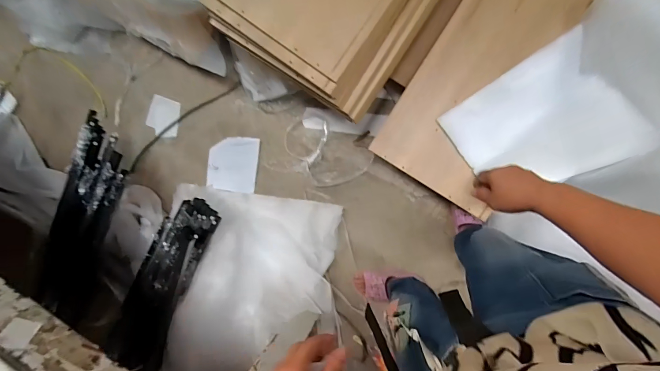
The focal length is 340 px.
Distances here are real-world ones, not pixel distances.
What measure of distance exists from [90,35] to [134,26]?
31.2 cm

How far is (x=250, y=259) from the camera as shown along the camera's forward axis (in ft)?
3.749

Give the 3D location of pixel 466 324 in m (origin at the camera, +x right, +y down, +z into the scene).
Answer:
(0.167, 0.171, 0.414)

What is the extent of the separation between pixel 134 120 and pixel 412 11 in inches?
43.35

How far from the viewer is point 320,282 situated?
1081 mm

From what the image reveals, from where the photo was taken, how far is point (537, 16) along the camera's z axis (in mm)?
930

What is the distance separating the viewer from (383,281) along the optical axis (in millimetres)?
1142

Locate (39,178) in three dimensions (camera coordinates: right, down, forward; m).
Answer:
(-1.211, -0.028, 1.405)

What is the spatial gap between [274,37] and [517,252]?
67.8cm

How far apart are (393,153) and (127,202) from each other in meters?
0.978

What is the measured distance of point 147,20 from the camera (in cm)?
115.4

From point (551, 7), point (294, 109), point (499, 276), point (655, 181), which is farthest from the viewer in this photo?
point (294, 109)

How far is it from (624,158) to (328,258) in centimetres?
86.7

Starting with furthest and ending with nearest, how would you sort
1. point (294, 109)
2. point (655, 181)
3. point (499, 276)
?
point (294, 109) → point (655, 181) → point (499, 276)

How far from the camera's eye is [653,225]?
296 mm

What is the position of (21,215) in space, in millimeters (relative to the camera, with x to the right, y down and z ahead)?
(-1130, 112, 1238)

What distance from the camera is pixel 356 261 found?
1223 millimetres

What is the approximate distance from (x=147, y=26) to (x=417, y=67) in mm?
927

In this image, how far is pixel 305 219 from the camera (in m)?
1.208

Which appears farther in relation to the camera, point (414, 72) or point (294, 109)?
point (294, 109)

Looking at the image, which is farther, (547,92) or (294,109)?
(294,109)

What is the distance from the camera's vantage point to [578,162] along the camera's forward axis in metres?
0.833

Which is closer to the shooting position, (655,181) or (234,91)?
(655,181)
